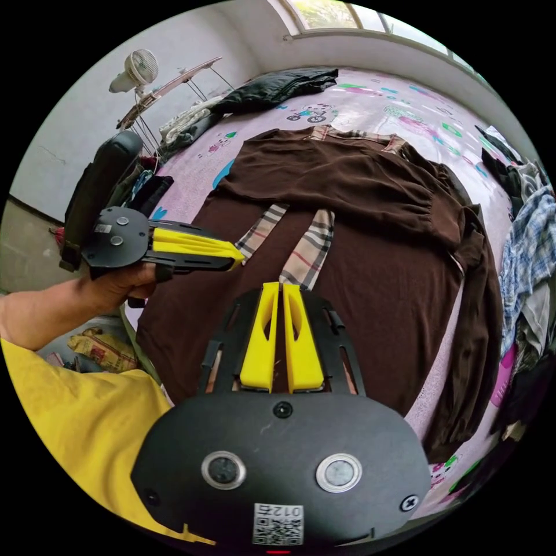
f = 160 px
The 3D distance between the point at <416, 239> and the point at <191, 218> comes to forty-nine centimetres.
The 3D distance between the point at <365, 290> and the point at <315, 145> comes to thirty-four centimetres.
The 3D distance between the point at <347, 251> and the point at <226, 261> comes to seventeen centimetres.
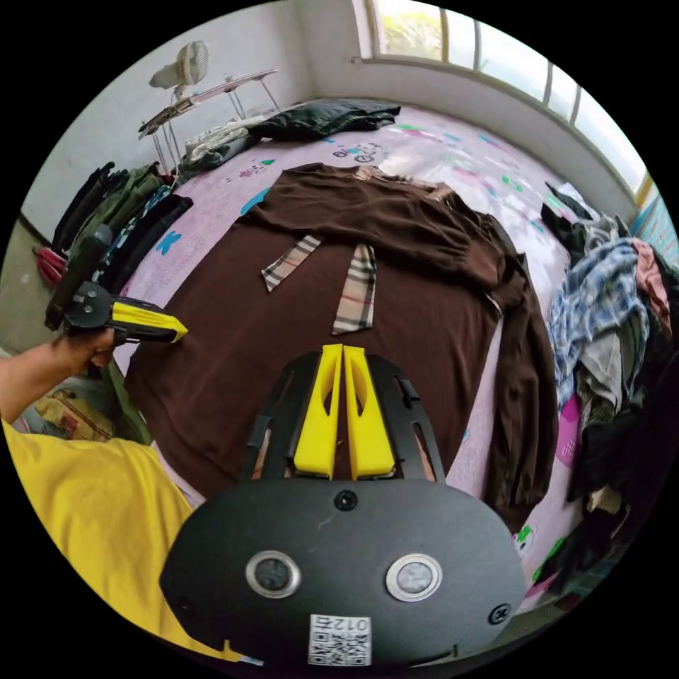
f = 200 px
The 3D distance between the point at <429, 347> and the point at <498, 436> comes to seventeen centimetres.
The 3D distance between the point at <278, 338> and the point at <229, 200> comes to forty-eight centimetres.
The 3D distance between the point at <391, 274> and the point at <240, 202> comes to forty-five centimetres.
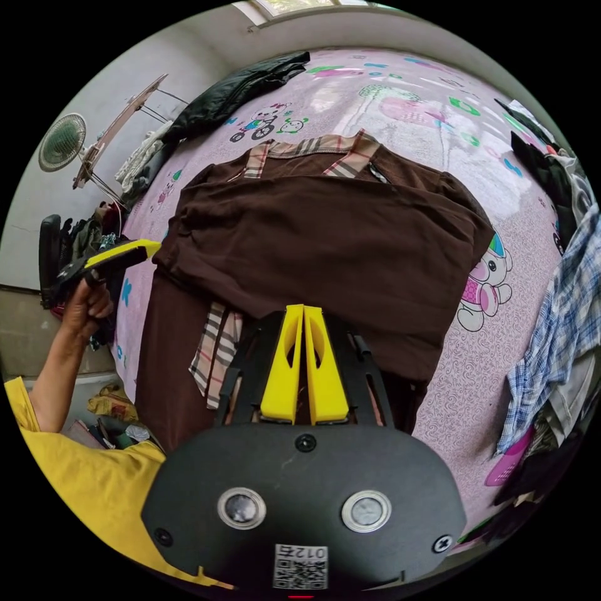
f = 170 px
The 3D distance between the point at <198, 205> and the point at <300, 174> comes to twenty centimetres.
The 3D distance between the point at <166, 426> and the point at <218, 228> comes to forty-five centimetres.
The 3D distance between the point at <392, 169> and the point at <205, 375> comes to forty-one centimetres.
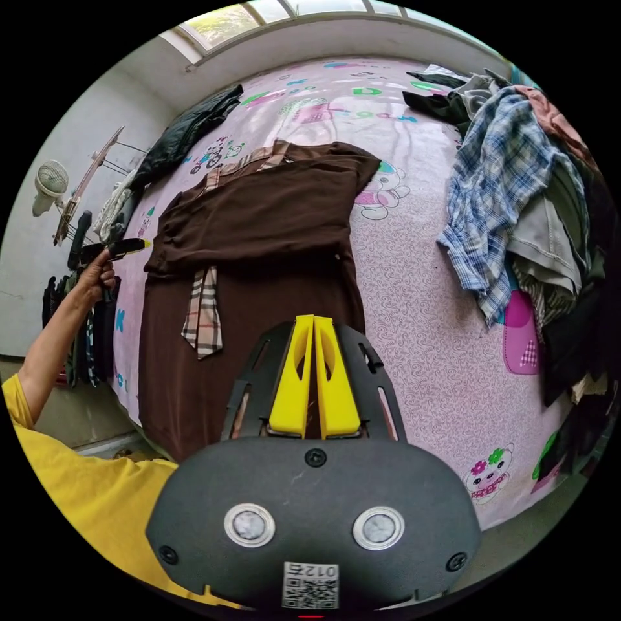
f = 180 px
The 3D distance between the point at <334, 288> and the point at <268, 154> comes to thirty-five centimetres.
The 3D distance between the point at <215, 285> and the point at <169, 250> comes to twenty-one centimetres.
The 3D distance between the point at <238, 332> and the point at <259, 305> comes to six centimetres.
